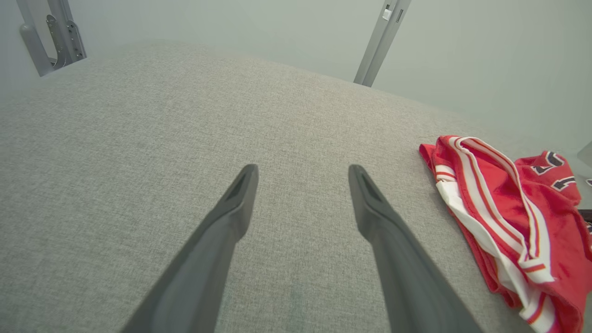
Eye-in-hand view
additional distance the point at 331,58 beyond the point at 125,225 - 57 cm
depth diff the point at 123,178 - the point at 262,288 - 3 cm
camera distance the point at 417,137 minus the point at 410,194 - 9 cm
the point at 255,236 observed depth - 17 cm
